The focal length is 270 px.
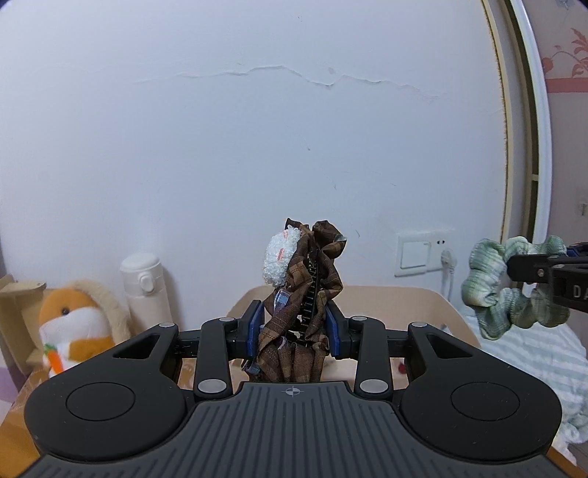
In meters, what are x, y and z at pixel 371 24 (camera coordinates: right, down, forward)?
(0.149, -0.413, 0.386)

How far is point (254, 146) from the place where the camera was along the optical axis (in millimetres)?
396

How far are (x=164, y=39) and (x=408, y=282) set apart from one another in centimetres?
64.1

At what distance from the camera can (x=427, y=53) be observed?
42.7 centimetres

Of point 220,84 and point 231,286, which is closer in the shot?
point 220,84

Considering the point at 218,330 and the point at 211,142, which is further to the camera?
the point at 211,142

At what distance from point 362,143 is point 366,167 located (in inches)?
1.68

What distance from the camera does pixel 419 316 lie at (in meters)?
0.392

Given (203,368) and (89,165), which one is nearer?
(203,368)

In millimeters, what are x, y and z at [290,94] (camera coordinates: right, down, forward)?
(-4, -231, 389)

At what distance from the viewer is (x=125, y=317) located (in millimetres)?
279

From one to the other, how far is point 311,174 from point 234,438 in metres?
0.415

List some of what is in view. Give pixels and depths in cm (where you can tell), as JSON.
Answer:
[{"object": "cream flask", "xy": [145, 291], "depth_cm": 32.8}, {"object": "brown checked fabric hair clip", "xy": [316, 279]}]

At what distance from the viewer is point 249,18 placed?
336 millimetres

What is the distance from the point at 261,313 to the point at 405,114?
48.0 centimetres

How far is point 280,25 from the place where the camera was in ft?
1.155

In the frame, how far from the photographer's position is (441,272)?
21.95 inches

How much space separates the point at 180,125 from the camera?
35.8cm
